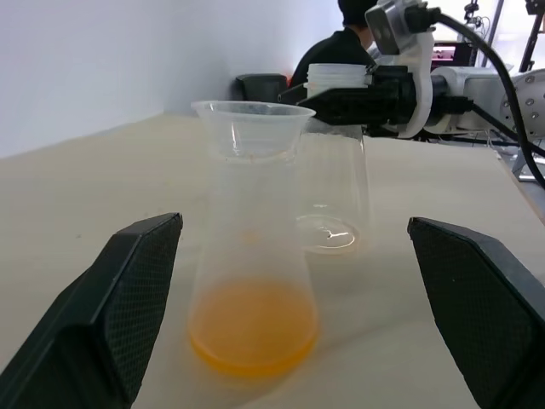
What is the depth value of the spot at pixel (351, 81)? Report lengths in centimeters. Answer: 24.9 cm
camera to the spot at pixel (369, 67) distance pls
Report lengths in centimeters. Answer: 25.7 cm
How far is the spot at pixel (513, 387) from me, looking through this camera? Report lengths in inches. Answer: 2.4 in
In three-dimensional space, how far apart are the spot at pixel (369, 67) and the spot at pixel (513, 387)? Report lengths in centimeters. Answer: 24.3 cm
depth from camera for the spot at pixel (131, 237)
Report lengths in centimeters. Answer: 7.3 cm
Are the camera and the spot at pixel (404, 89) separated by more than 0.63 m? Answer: No
